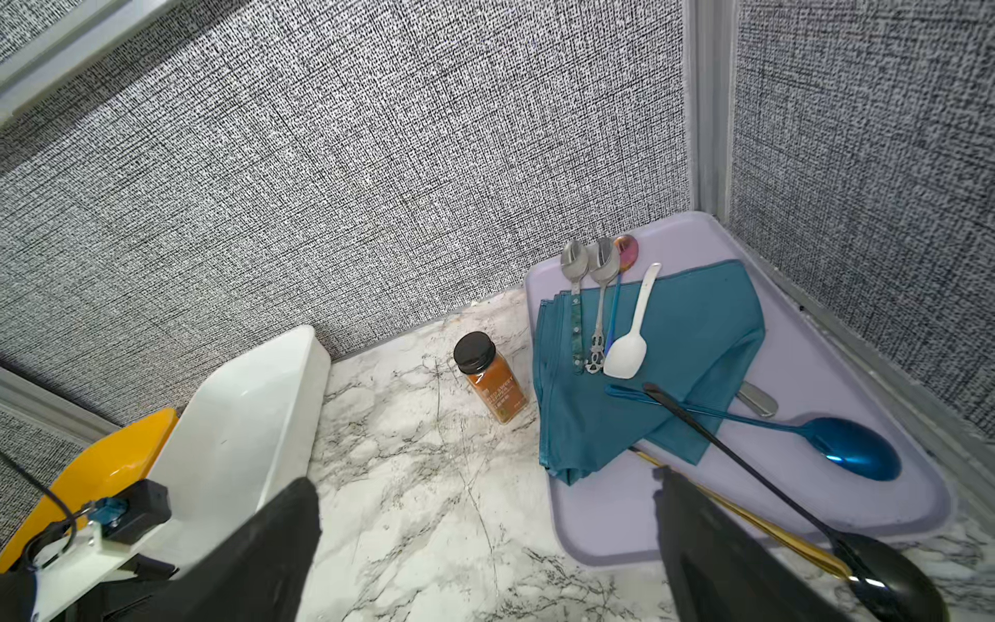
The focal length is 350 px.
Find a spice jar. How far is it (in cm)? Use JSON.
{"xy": [485, 368], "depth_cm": 35.6}
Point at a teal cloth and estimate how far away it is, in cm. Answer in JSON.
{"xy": [702, 325], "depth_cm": 37.9}
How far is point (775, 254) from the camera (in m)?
0.458
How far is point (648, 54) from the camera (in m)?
0.433
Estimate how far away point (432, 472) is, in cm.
40.8
